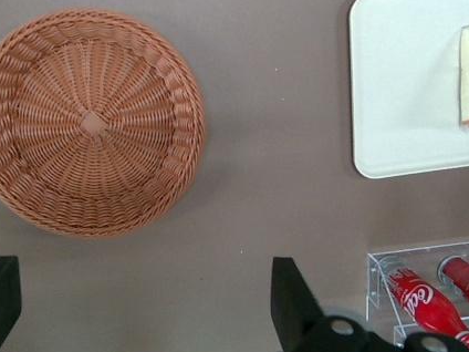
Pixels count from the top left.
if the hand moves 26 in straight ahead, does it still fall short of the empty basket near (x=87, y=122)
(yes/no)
no

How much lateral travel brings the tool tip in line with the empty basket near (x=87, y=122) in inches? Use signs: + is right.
-4.4

